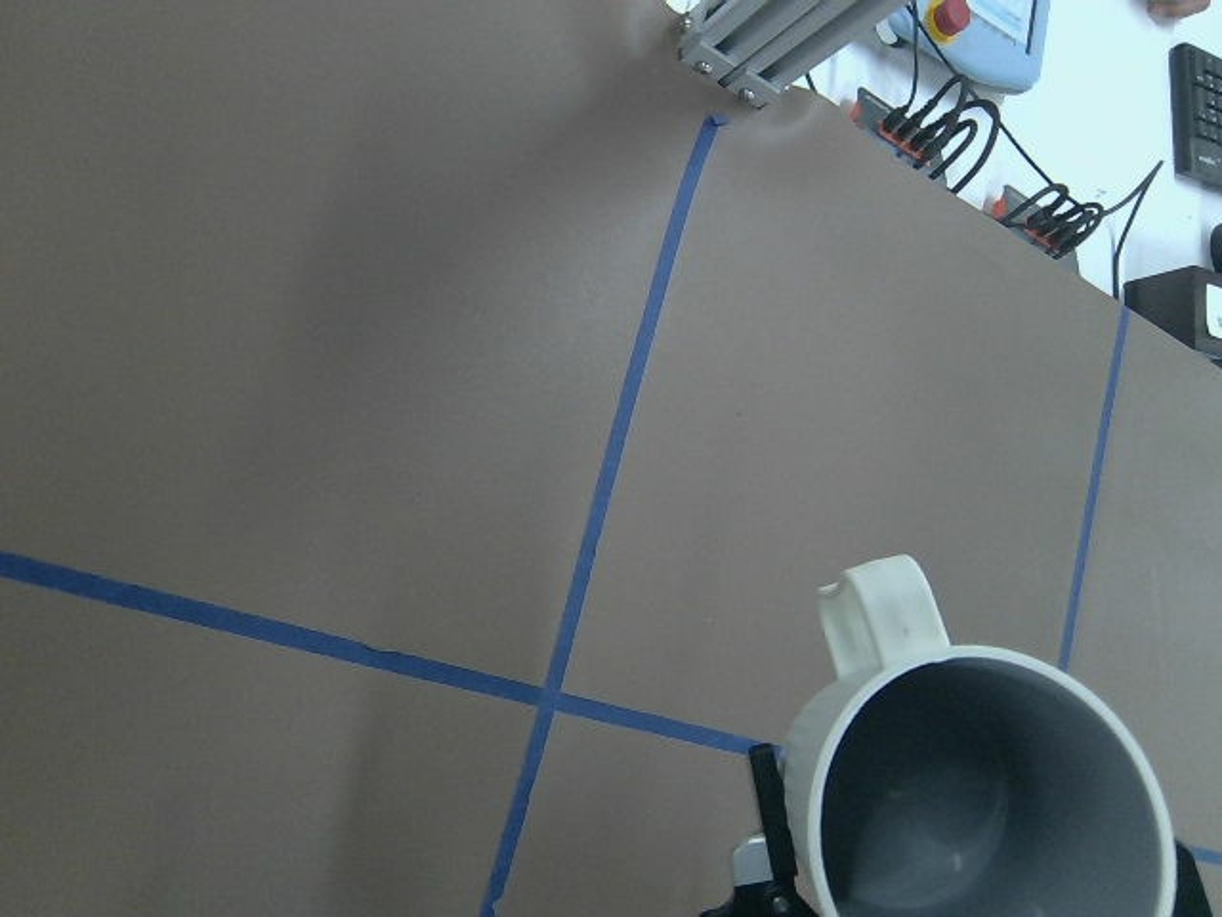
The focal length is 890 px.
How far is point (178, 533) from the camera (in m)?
0.391
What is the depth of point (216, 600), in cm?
39.6
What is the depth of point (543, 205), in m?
0.480
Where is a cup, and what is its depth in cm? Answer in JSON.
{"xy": [1003, 822], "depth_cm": 27.9}
